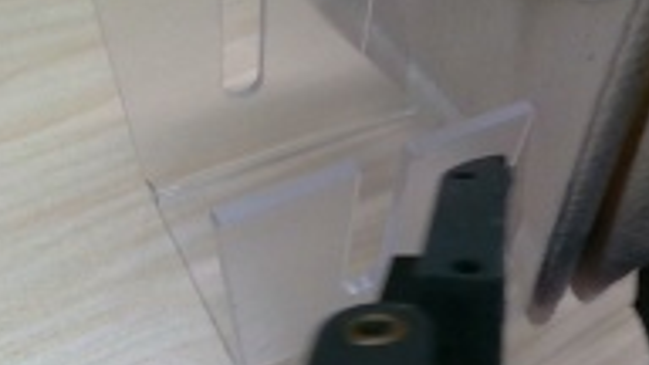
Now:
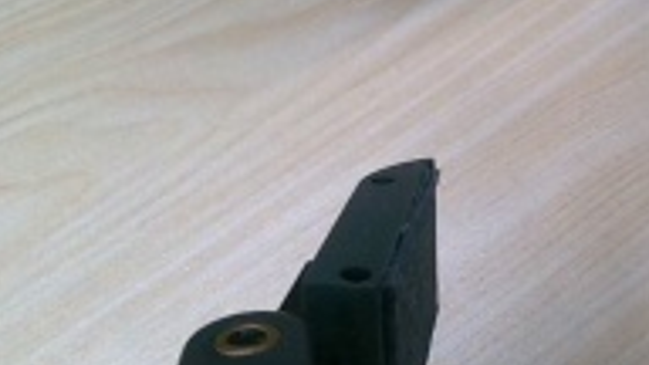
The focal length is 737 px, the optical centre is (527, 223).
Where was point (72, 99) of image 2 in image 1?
out of view
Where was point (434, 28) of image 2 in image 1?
out of view
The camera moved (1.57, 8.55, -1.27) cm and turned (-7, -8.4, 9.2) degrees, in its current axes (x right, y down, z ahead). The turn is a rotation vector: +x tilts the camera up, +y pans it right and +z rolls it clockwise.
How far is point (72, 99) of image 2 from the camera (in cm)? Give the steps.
In image 1: out of view, so can't triangulate
Estimated depth ≈ 17.4 cm
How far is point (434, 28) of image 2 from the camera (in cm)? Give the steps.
In image 1: out of view, so can't triangulate
Estimated depth ≈ 18.7 cm
